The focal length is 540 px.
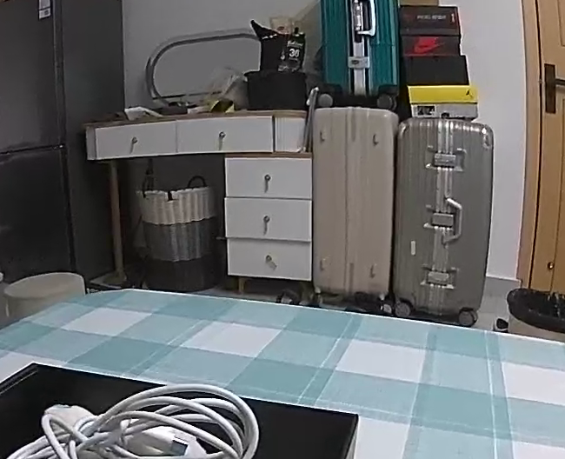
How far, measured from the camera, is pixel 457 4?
6.916ft

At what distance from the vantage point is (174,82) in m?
2.451

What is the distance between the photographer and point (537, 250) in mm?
2206

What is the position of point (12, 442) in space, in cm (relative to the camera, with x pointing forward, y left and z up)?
(23.4, 14.0, -10.5)

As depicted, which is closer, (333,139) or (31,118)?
(333,139)

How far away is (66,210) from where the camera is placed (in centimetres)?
226.2

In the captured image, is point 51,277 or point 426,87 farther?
point 426,87

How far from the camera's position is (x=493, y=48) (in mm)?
2114

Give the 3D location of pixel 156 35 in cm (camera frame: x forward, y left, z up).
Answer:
(248.8, 58.0, 99.1)

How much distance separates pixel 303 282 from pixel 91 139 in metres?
1.101

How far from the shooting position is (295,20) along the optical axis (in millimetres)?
2289

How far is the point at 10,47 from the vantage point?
221.6 centimetres

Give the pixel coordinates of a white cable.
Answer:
[140,439]

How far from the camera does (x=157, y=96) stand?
248.2 cm

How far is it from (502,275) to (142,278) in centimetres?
160.4

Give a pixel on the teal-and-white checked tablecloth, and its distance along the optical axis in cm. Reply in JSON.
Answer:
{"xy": [496, 422], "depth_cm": 35.5}

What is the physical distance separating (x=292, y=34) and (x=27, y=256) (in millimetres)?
1578

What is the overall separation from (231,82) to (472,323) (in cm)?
128.0

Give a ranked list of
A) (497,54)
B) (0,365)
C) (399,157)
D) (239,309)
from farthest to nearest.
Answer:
1. (497,54)
2. (399,157)
3. (239,309)
4. (0,365)
